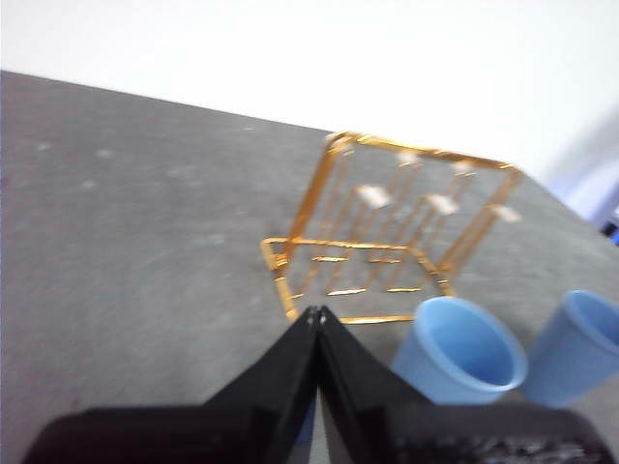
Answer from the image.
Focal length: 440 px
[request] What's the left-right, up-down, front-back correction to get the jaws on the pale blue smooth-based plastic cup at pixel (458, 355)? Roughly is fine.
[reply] Right 5 inches, down 6 inches, forward 8 inches
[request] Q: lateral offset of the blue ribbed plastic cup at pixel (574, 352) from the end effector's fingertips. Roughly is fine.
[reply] Right 9 inches
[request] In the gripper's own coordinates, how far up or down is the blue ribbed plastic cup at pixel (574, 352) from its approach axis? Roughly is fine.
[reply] Down 7 inches
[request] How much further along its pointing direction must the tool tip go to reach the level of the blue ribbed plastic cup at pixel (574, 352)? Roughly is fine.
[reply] About 9 inches
